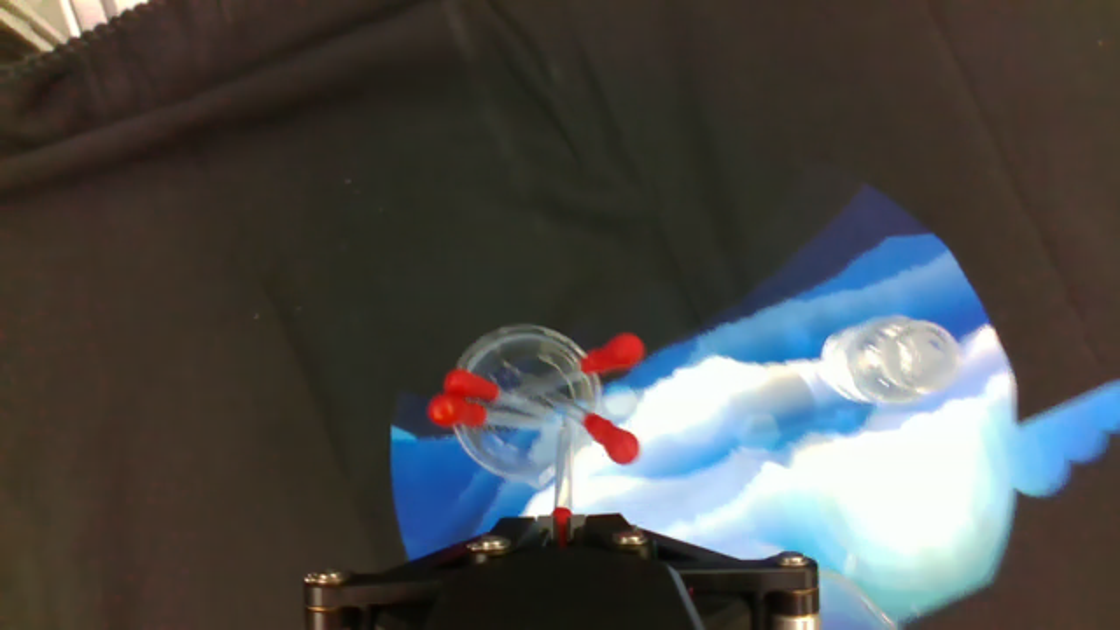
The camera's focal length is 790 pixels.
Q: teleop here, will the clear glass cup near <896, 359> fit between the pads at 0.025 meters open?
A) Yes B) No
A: B
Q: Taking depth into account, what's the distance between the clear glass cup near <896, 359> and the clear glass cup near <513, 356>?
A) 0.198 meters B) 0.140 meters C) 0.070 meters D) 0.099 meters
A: A
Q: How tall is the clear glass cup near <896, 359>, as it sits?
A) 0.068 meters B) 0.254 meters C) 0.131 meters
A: A
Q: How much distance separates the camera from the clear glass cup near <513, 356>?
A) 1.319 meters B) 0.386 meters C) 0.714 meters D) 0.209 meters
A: B
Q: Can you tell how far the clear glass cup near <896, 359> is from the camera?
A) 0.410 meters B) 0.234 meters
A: A
